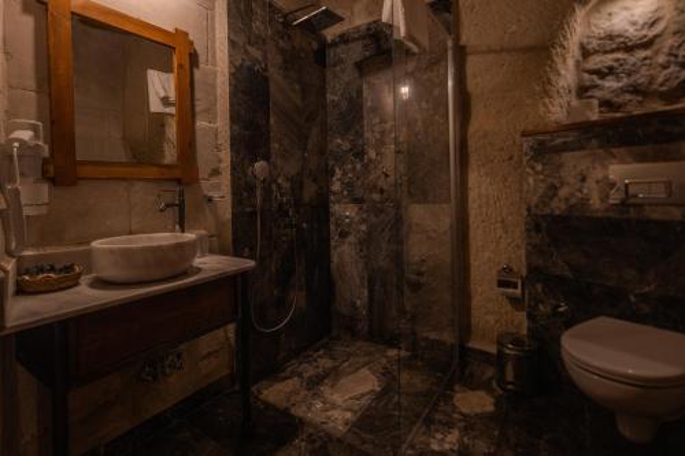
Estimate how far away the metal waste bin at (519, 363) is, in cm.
177.2
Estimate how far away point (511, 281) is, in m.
1.955
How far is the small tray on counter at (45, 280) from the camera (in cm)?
111.5
